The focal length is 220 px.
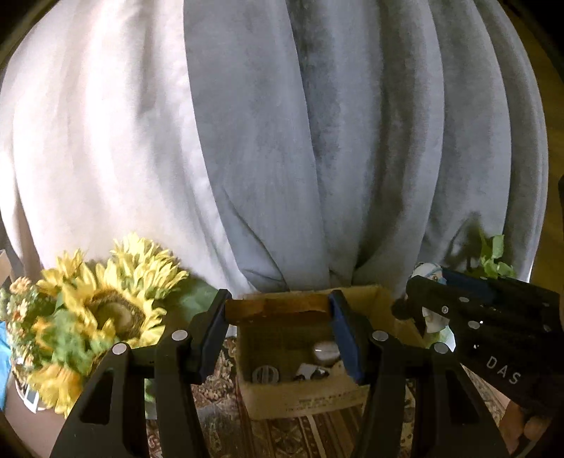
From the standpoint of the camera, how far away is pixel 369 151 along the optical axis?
0.257 meters

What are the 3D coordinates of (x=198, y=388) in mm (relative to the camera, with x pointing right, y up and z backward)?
(-137, -254, -286)

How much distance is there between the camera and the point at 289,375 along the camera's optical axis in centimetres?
31.3

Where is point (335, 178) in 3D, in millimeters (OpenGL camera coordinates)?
(68, 74, -251)

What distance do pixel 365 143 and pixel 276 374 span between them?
1.187 ft

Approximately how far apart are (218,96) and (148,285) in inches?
8.82

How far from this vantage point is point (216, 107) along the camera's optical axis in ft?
0.719

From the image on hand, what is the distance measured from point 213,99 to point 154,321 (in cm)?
25.3

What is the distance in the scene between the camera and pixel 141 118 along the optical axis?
0.181 m

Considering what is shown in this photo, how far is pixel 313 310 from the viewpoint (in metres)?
0.101

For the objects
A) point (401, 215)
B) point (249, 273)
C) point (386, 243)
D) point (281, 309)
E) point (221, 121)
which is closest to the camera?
point (281, 309)

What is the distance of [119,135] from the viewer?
18.1cm

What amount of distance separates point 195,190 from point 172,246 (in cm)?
8.8

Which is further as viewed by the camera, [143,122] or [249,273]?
[249,273]

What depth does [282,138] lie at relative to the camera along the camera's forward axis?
0.207 m

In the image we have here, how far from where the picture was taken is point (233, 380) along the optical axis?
30.9cm

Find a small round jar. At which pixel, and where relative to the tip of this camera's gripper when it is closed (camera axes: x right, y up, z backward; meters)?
(325, 352), offset (0.080, -0.163, -0.205)

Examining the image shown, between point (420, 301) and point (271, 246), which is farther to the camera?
point (271, 246)
